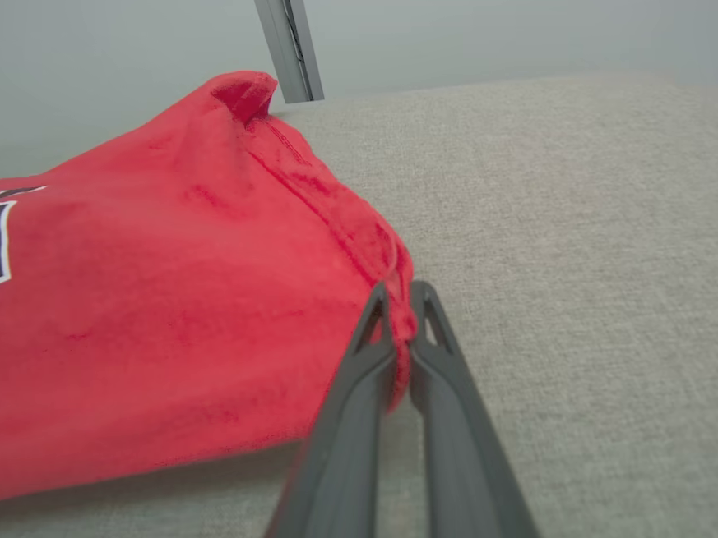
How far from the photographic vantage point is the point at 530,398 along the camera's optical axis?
127mm

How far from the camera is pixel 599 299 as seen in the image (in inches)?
5.80

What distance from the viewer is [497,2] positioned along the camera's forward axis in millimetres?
521

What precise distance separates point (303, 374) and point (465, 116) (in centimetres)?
23.2

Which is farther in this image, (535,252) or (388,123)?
(388,123)

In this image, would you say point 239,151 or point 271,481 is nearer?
point 271,481

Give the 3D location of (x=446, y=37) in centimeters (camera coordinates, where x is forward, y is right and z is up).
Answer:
(55.7, 12.3, 32.9)

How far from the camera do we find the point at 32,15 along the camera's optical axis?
585 millimetres

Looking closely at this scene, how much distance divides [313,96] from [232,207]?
19.61 inches

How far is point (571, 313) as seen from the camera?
146 mm

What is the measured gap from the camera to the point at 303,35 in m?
0.578

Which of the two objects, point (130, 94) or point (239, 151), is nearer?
point (239, 151)

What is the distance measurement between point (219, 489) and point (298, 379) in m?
0.042

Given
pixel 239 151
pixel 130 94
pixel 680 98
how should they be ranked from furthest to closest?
pixel 130 94 > pixel 680 98 > pixel 239 151

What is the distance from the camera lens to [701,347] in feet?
0.408

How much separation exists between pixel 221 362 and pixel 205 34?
1.970 feet

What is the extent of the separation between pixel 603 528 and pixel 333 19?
0.626 m

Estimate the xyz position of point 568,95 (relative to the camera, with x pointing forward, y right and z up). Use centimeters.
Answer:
(28.6, 15.7, 13.2)

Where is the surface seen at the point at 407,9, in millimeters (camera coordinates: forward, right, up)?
(539, 65, 353)

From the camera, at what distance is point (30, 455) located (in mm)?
123

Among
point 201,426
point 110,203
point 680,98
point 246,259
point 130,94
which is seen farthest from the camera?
point 130,94

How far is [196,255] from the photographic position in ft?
0.513

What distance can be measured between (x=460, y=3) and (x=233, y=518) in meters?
0.618
